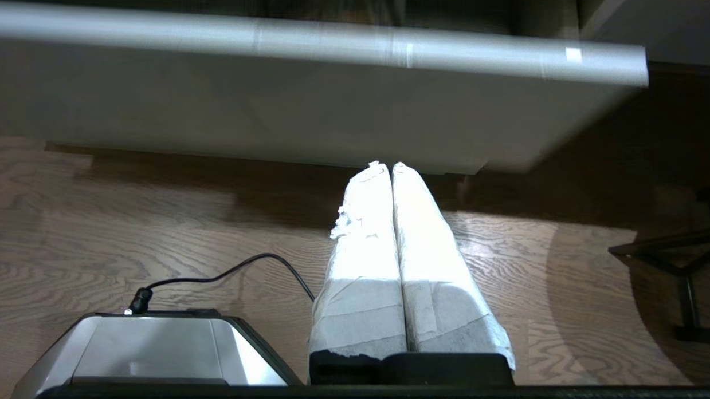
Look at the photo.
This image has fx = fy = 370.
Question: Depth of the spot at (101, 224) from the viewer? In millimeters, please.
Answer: 898 millimeters

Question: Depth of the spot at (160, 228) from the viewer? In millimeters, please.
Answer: 893 millimeters

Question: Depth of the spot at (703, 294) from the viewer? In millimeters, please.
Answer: 859 millimeters

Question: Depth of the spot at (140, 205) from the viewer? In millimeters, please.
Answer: 910 millimeters

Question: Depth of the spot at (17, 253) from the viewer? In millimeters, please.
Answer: 880 millimeters

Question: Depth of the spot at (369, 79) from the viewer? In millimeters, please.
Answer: 501 millimeters

